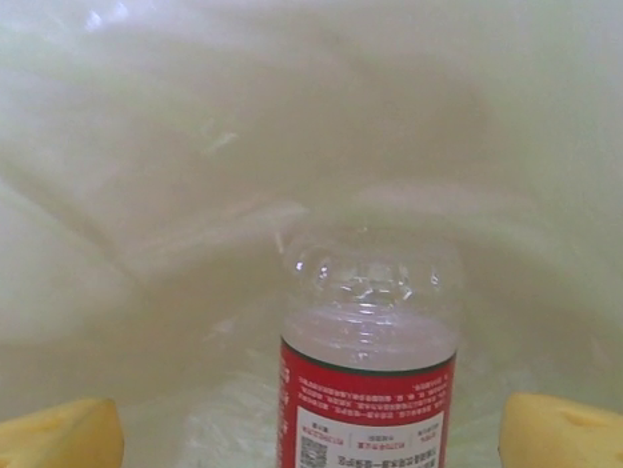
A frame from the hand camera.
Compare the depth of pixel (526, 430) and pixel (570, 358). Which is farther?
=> Pixel (570, 358) is more distant.
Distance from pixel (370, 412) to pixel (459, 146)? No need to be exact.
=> Looks like 15 cm.
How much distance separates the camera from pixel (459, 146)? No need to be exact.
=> Looks like 26 cm.
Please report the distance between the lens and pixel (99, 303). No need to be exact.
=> It's 29 cm away.
